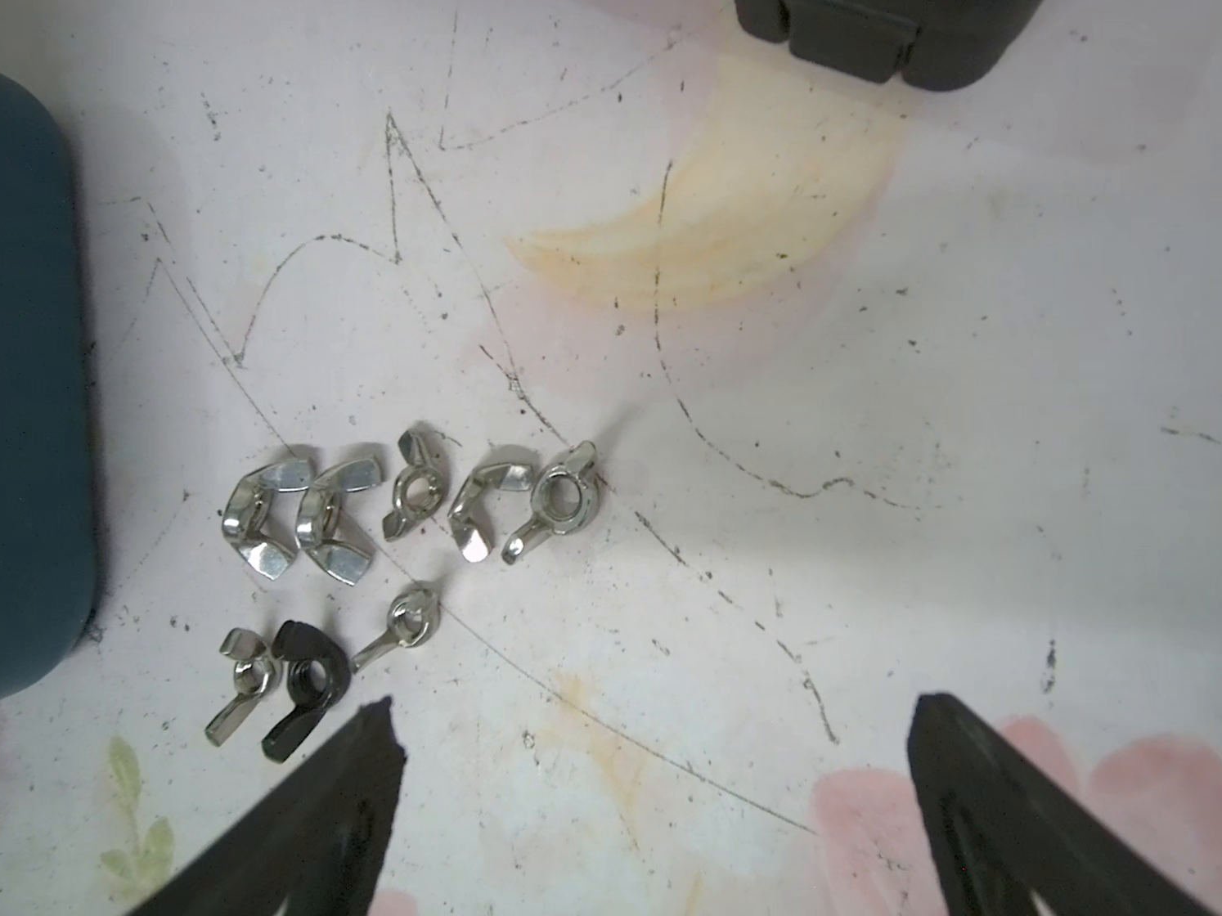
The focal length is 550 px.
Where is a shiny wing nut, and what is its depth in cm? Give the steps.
Pixel: (280, 478)
Opposite edges: (251, 566), (273, 463)
Size in the image = √((273 - 251)² + (566 - 463)²) = 105 px
Actual size ≈ 3.3 cm
Depth = focal length × actual size / size in the image = 550 × 3.3 / 105 = 17.3 cm
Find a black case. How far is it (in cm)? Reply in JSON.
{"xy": [881, 4], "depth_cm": 12.5}
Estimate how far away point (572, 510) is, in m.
0.169
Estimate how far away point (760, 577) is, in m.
0.158
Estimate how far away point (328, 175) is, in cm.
19.7
